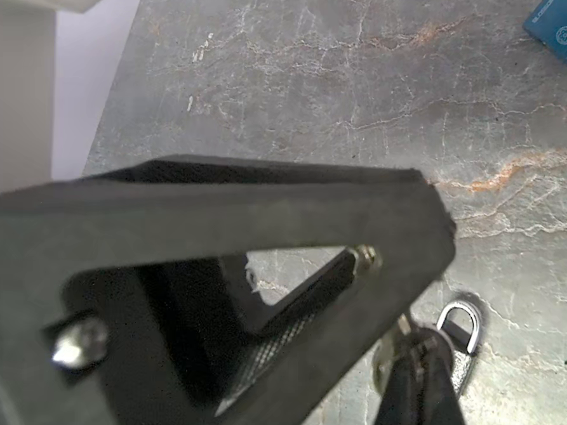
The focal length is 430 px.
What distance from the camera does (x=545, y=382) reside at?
0.721ft

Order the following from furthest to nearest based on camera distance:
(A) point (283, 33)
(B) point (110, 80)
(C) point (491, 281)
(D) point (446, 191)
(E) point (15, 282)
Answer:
(B) point (110, 80)
(A) point (283, 33)
(D) point (446, 191)
(C) point (491, 281)
(E) point (15, 282)

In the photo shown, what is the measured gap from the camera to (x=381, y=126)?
1.004ft

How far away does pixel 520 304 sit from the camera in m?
0.23

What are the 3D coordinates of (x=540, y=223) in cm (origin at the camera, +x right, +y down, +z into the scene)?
(14.6, 0.9, 22.2)

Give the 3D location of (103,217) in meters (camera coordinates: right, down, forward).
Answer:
(-0.027, 0.000, 0.081)

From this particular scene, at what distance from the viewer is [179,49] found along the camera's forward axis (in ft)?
1.65

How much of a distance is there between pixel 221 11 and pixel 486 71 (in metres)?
0.30

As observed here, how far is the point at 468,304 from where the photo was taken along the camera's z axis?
0.810ft

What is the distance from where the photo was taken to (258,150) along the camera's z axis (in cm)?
40.0

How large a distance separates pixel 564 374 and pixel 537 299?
0.123 feet

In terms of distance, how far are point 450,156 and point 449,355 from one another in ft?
0.63

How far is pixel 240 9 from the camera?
1.424 feet

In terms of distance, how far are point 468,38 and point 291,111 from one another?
0.17 metres

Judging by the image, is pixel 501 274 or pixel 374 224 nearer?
pixel 374 224

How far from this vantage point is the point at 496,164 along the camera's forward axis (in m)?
0.24

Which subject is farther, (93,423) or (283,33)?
(283,33)
